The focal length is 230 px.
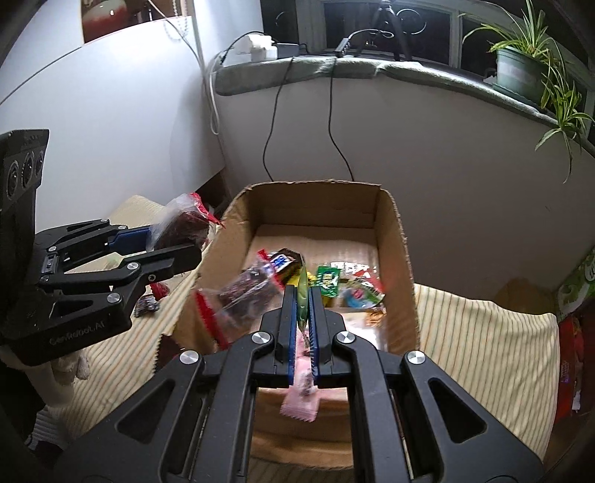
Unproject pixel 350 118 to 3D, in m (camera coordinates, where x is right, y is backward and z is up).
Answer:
(0.104, -0.416, 0.236)

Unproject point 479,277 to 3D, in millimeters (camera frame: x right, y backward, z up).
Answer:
(522, -501, -124)

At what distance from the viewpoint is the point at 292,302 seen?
0.344 ft

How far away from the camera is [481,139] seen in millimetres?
300

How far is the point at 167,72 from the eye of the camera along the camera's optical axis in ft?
1.276

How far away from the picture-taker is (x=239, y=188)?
2.429 ft

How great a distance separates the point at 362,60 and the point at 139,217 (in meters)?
0.512

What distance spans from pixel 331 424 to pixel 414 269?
0.575 meters

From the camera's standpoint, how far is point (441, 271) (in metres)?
0.563

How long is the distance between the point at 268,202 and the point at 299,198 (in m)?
0.039

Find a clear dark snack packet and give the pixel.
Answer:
(185, 223)

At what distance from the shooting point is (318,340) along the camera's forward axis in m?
0.078

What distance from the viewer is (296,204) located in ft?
0.908

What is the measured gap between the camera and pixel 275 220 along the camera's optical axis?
0.972ft

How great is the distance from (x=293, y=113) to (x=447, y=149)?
1.097 ft

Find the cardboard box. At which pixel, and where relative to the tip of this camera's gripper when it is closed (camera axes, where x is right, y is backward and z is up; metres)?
(402, 261), offset (0.086, -0.049, 0.014)

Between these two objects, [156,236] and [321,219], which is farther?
[321,219]

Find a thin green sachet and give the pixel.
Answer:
(303, 294)

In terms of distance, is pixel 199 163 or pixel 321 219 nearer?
pixel 321 219

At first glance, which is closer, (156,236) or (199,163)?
(156,236)
